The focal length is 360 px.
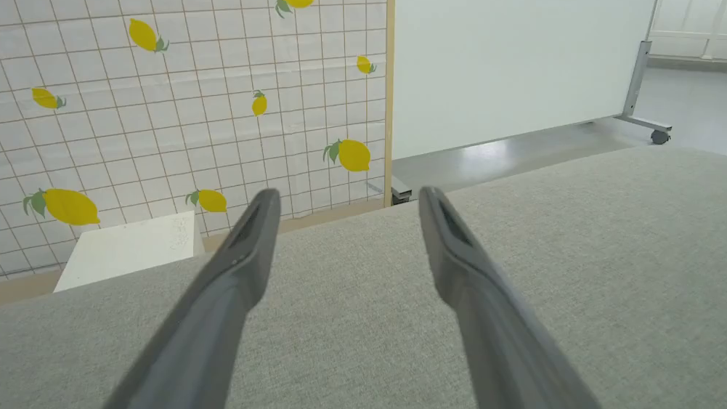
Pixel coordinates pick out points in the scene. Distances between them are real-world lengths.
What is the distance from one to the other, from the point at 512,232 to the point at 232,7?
586mm

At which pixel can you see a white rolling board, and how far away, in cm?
[520, 27], 106.7 cm

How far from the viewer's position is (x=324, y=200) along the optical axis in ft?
2.805

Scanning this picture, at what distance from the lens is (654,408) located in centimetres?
17.4

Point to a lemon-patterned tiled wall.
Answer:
(128, 85)

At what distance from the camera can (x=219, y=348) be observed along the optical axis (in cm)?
6.8

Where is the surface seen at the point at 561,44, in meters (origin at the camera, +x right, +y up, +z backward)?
(0.650, 0.527, -1.163)

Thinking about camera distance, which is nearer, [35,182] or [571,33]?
[35,182]

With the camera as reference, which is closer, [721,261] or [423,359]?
[423,359]

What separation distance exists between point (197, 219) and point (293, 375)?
25.53 inches

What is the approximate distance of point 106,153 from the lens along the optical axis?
24.00 inches

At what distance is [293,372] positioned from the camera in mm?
189

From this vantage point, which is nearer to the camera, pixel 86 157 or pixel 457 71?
pixel 86 157

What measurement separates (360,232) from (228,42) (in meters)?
0.501

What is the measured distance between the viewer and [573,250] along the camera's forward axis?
0.278 meters

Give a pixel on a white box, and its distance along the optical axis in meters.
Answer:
(128, 248), 0.626 meters

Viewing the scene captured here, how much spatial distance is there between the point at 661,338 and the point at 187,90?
69.9cm

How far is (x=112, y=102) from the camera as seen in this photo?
0.575m

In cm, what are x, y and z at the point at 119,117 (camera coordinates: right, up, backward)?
(-43.8, 15.6, -59.0)

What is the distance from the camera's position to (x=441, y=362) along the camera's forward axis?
195 mm
